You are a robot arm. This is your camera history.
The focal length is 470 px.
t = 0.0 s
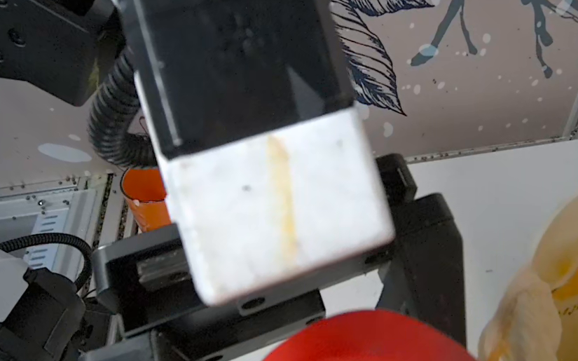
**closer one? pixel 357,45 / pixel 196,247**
Pixel 196,247.

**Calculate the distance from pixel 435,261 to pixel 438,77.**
61.1cm.

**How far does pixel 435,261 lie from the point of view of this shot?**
14.1cm.

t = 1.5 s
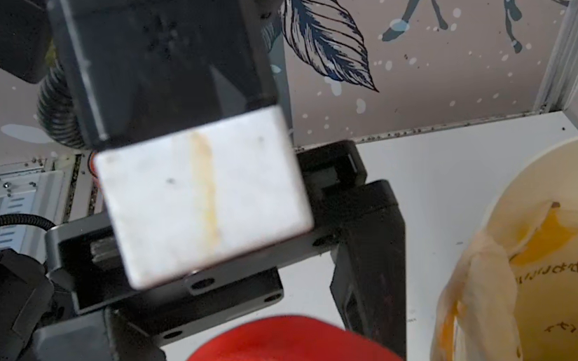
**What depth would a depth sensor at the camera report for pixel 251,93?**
7.7cm.

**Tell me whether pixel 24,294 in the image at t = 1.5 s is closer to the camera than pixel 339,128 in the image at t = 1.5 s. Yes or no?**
Yes.

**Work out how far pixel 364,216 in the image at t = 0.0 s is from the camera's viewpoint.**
6.7cm.

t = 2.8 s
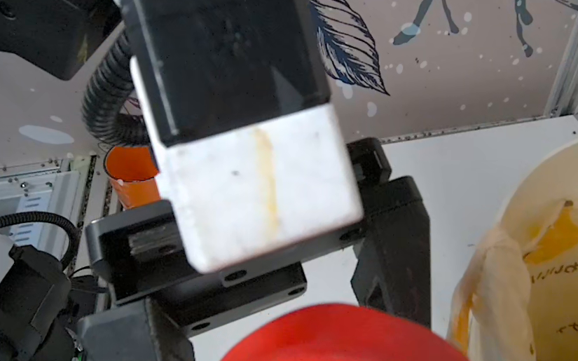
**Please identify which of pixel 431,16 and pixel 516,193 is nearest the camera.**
Pixel 516,193.

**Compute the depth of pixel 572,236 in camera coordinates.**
30.4cm.

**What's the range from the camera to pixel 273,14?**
8.2cm.

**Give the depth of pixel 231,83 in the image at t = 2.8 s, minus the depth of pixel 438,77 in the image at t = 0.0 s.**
-61.9cm.

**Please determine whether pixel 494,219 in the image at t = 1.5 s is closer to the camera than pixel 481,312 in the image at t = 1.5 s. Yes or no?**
No.

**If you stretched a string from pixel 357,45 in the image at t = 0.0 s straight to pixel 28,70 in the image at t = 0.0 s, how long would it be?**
52.7cm.

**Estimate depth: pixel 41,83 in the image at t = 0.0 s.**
19.1cm.

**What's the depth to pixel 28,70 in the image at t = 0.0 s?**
18.9cm.

